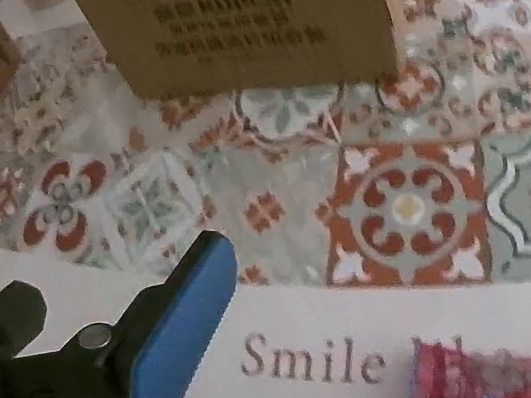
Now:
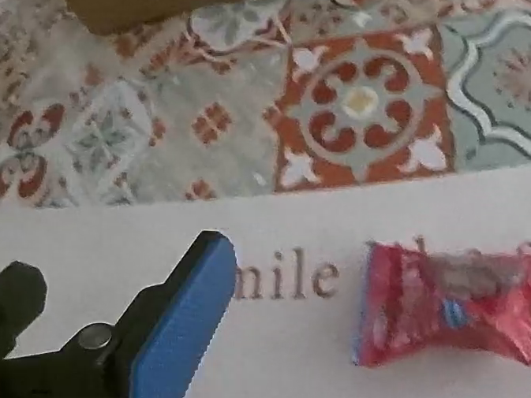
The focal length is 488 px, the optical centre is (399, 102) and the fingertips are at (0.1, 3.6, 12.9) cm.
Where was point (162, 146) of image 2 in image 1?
[212, 225]
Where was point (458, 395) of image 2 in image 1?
out of view
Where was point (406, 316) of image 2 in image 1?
out of view
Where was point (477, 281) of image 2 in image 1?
[508, 379]
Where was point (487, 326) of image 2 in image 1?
out of view
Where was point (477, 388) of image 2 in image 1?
out of view
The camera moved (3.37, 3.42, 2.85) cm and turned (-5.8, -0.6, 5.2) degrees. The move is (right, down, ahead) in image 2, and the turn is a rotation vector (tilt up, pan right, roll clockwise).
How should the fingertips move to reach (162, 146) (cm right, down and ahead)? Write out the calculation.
In image 1: (212, 225)
Lens distortion: too large to triangulate
Depth ~ 27.4 cm
Right of the camera ~ -14.6 cm
Down from the camera ~ 2.7 cm
Offset = (right, down, depth) - fingertips = (-14.6, 2.7, 27.4) - (0.1, 3.6, 12.9) = (-14.7, -0.9, 14.5) cm
Would closing now pinch that exact spot? no
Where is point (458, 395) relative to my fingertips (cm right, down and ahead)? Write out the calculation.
In image 1: out of view, so can't triangulate
Depth ~ 17.2 cm
Right of the camera ~ 2.4 cm
Down from the camera ~ 12.0 cm
Offset = (right, down, depth) - fingertips = (2.4, 12.0, 17.2) - (0.1, 3.6, 12.9) = (2.3, 8.4, 4.3) cm
Would closing now pinch that exact spot? no
